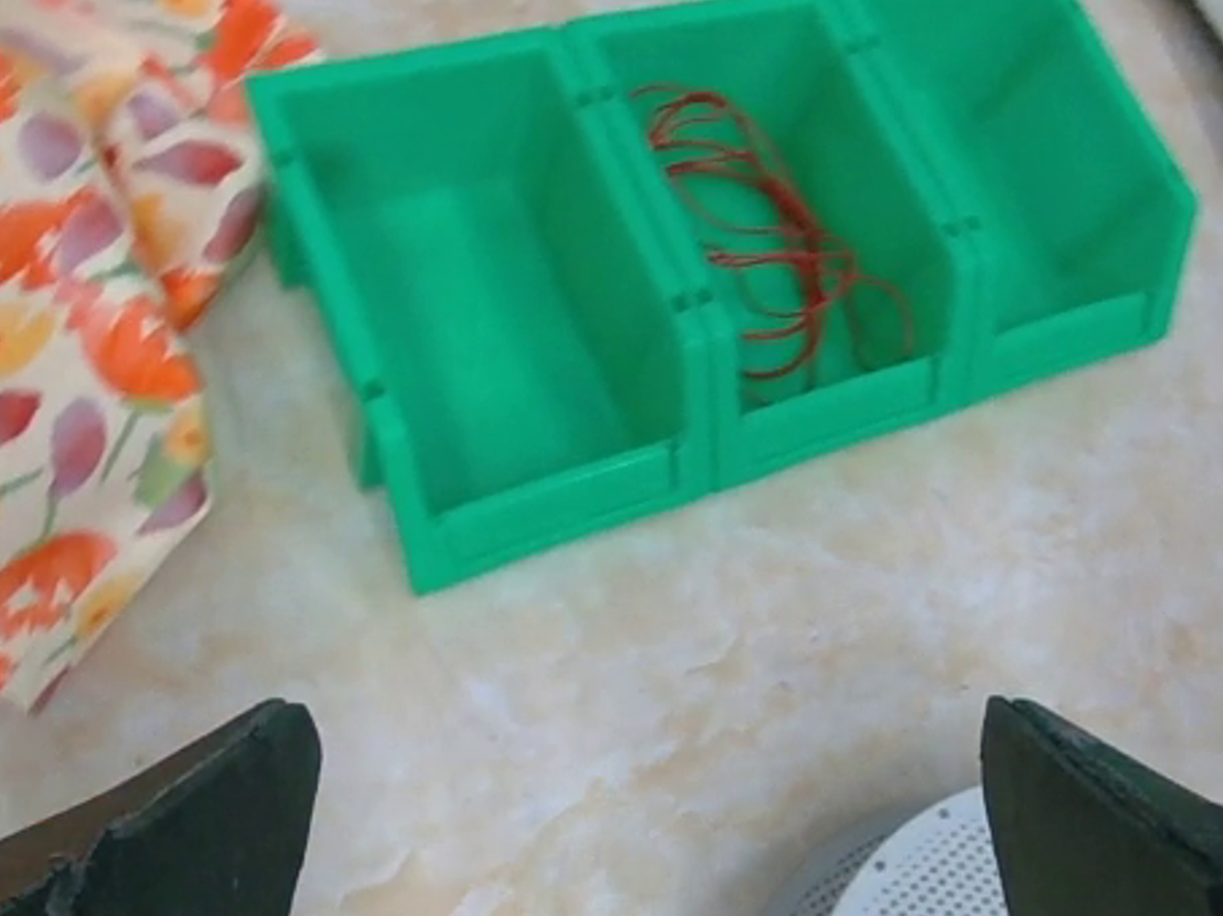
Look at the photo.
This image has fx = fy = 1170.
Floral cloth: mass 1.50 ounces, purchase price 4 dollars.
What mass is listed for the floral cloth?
The listed mass of the floral cloth is 1.50 ounces.
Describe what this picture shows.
A row of three joined green plastic bins, the middle one holding a tangle of red string or wire, sits on a mottled beige surface beside a floral cloth, with a white perforated object and dark gripper fingers at the bottom.
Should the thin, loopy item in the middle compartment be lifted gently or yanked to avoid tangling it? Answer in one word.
Gently
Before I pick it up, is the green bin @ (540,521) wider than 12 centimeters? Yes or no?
Yes
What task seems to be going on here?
Possibly sorting items into bins
